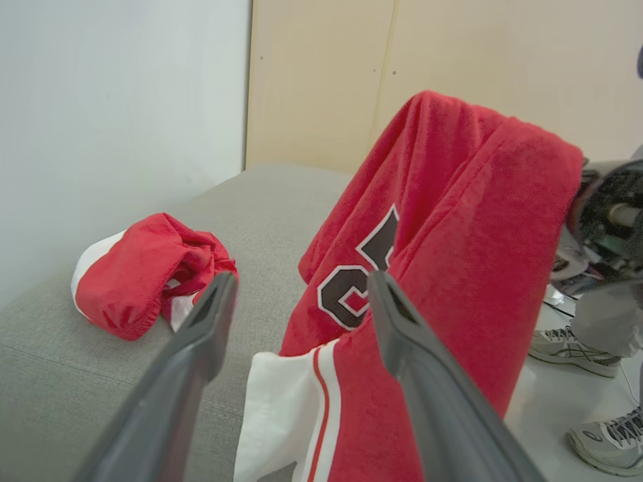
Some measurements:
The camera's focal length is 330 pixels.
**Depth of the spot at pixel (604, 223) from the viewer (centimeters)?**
The depth of the spot at pixel (604, 223) is 15.5 cm.

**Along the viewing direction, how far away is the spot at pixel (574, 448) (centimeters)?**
Seen from the camera, the spot at pixel (574, 448) lies at a depth of 69.3 cm.

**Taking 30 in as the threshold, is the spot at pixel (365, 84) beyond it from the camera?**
yes

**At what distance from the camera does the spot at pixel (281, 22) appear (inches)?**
From the viewpoint of this photo, the spot at pixel (281, 22) is 50.6 in away.

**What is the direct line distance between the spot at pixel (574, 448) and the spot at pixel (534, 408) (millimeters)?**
Measured in 3D, the distance from the spot at pixel (574, 448) to the spot at pixel (534, 408) is 114 mm.

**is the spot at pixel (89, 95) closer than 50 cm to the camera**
no

